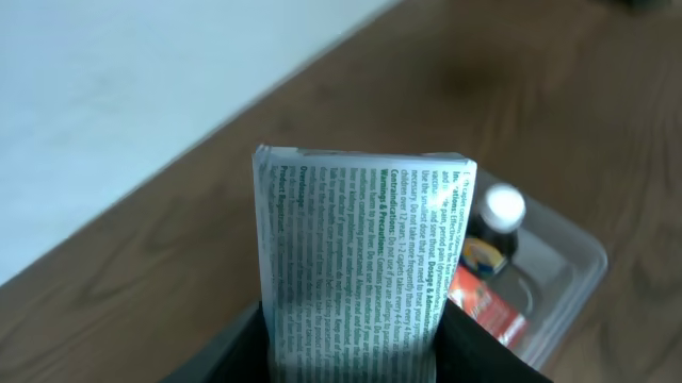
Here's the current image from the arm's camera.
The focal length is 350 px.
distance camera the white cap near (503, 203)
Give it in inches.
10.5 inches

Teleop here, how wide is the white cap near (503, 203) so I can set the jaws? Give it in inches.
1.3 inches

